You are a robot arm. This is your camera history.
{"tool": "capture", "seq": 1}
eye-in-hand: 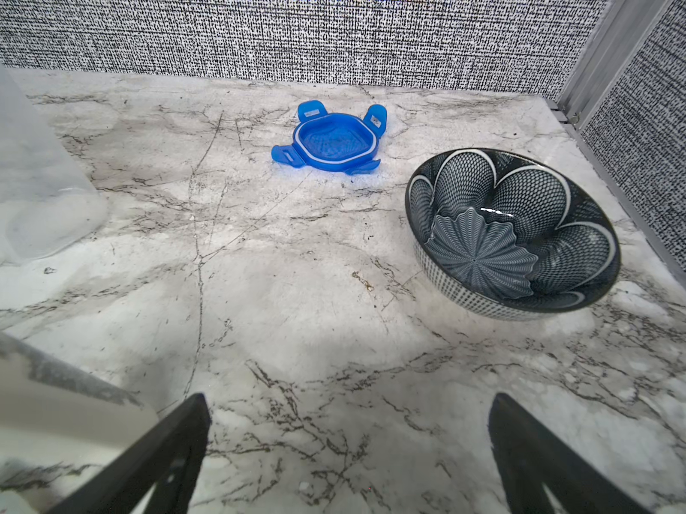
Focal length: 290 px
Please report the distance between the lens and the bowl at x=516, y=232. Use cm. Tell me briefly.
That's 20 centimetres.
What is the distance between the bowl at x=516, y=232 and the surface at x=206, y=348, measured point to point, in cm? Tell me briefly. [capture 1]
21 centimetres or so.
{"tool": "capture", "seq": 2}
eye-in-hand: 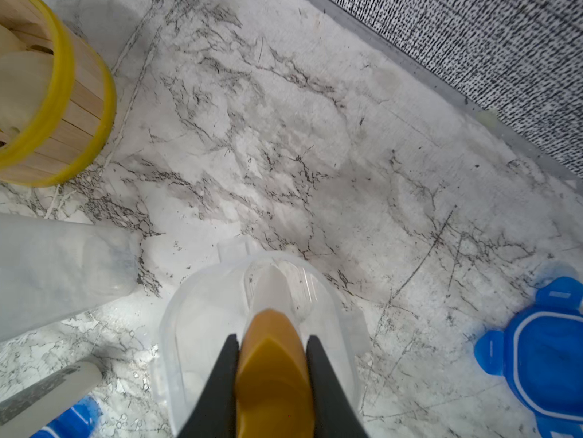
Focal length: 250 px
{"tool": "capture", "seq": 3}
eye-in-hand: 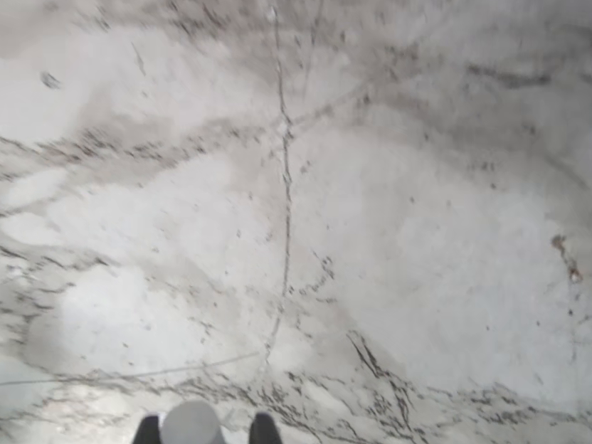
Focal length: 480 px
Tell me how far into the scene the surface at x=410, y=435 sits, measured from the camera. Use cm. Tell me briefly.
Looks like 22 centimetres.
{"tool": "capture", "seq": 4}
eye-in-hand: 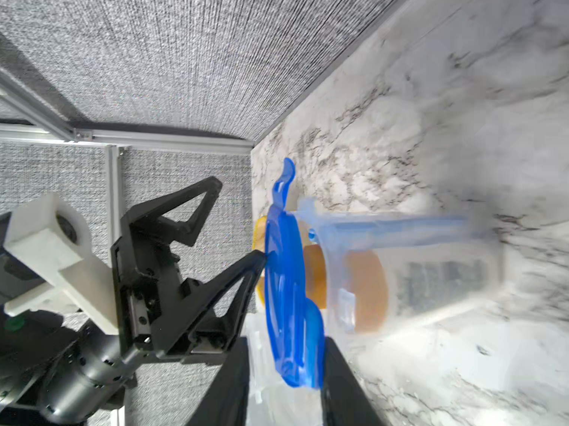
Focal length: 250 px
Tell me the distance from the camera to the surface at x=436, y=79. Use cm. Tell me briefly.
21 centimetres from the camera.
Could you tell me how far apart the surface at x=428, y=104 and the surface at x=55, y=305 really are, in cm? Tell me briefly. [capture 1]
Estimated: 38 centimetres.
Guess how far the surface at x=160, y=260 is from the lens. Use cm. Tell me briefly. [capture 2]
The surface at x=160, y=260 sits about 24 centimetres away.
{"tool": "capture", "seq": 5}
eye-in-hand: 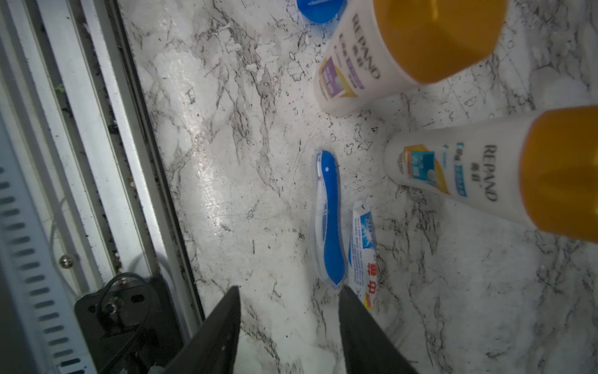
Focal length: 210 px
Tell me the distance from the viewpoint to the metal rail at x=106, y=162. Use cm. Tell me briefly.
Around 16 centimetres.
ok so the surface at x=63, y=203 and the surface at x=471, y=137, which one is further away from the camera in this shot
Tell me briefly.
It would be the surface at x=63, y=203.
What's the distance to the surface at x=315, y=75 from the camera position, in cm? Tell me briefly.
The surface at x=315, y=75 sits about 15 centimetres away.
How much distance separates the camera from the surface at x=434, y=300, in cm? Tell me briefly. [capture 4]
The depth is 15 centimetres.
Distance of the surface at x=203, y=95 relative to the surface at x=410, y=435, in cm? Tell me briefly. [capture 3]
My estimate is 16 centimetres.
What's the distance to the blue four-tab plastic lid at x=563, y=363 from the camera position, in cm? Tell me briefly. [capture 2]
Looks like 23 centimetres.
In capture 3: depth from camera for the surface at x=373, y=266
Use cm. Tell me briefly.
Around 21 centimetres.
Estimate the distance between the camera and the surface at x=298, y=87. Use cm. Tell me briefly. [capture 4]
47 centimetres from the camera.
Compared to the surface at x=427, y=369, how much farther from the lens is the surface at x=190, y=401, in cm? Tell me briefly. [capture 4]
57 centimetres.
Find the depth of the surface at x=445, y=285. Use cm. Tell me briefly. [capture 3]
21 centimetres.
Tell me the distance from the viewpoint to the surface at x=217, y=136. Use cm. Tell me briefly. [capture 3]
Roughly 19 centimetres.
